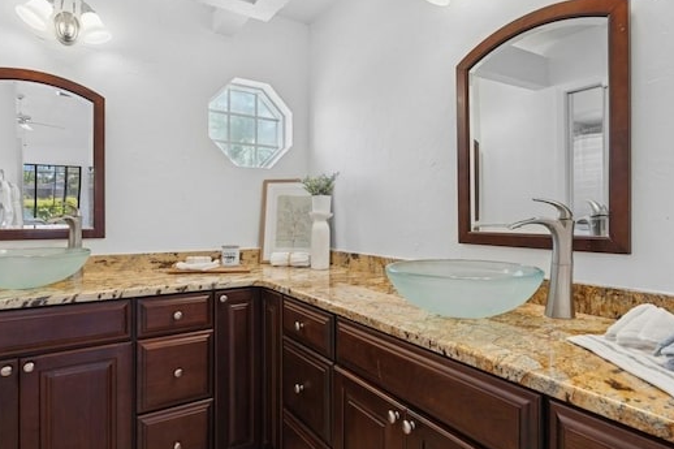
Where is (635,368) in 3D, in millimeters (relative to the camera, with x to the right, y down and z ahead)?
(586, 283, 784)

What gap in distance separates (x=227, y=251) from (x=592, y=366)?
6.05 ft

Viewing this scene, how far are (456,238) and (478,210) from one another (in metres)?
0.16

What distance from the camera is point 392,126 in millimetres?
2014

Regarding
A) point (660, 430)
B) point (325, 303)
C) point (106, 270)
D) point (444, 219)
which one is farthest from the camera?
point (106, 270)

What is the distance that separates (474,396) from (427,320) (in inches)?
11.8

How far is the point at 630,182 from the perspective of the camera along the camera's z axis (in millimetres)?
1155

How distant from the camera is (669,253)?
109 centimetres

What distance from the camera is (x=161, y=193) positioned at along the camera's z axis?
224cm

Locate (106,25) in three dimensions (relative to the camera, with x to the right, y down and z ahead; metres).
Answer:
(-1.22, -1.05, 2.07)

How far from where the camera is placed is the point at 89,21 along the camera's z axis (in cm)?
192

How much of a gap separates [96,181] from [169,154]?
0.40 metres

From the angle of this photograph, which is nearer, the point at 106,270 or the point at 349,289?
the point at 349,289

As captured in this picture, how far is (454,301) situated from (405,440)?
0.41 metres

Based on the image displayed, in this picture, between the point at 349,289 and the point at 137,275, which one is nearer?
the point at 349,289

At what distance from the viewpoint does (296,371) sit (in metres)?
1.65

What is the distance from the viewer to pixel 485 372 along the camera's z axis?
89 centimetres

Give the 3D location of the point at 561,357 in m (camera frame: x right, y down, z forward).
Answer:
(0.50, 0.29, 0.88)

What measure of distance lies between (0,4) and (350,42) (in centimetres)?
172

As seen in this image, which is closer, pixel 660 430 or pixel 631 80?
pixel 660 430

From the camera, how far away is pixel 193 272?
207 cm

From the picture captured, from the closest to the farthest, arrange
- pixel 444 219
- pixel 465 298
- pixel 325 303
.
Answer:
pixel 465 298 → pixel 325 303 → pixel 444 219

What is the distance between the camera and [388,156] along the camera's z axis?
6.71 ft
